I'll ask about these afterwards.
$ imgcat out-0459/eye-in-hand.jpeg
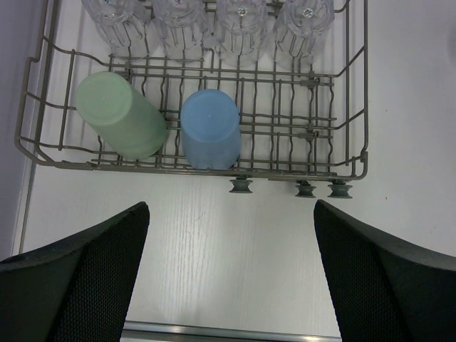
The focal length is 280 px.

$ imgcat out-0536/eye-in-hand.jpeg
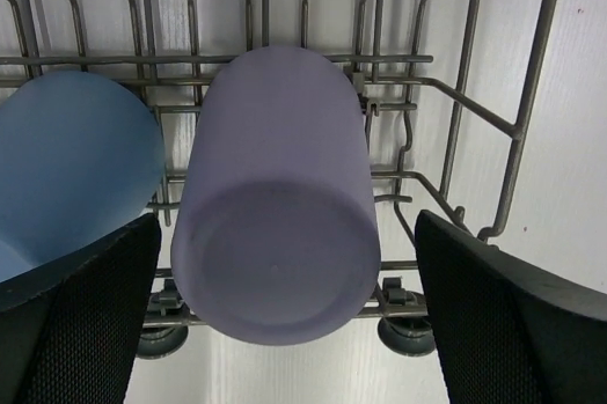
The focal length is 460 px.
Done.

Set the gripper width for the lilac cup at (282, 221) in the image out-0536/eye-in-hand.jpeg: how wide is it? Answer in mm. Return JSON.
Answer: {"answer_mm": 58}
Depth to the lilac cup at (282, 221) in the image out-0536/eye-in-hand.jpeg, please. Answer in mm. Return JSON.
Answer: {"answer_mm": 122}
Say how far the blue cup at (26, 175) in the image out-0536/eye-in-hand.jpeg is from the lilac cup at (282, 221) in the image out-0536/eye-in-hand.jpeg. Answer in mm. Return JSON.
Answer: {"answer_mm": 84}
